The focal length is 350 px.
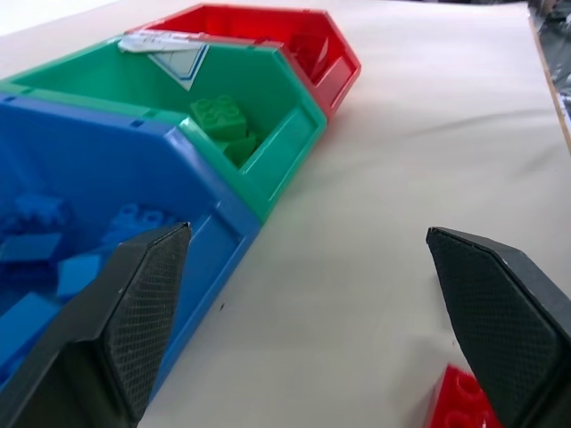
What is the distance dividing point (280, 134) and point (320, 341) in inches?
4.92

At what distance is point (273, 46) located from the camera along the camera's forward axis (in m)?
0.242

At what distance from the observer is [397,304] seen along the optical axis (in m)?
0.175

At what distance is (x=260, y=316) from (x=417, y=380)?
2.95 inches

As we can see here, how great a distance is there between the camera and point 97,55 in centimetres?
25.1

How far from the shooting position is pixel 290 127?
0.229m

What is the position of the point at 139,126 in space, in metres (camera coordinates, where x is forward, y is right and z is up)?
(0.159, -0.066, 0.041)

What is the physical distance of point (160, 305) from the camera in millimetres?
78

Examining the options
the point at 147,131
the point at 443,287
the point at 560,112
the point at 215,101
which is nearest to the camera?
the point at 443,287

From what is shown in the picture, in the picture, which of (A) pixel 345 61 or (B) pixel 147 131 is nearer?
(B) pixel 147 131

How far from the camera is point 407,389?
14.4cm

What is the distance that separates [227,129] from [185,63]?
0.072m

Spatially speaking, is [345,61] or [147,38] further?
[345,61]

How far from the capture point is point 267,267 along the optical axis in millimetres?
197

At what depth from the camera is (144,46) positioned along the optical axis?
0.262 meters

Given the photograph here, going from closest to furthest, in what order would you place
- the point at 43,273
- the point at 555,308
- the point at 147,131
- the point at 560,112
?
the point at 555,308, the point at 147,131, the point at 43,273, the point at 560,112

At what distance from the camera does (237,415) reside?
0.459ft

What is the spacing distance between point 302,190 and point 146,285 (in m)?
0.185

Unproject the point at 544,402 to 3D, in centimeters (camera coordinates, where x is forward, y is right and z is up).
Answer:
(6.0, 4.5, -3.2)

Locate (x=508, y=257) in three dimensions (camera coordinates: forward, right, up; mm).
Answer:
(74, 48, -9)

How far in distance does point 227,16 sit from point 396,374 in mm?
353

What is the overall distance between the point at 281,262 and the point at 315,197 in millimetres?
62

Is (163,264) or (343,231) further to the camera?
(343,231)
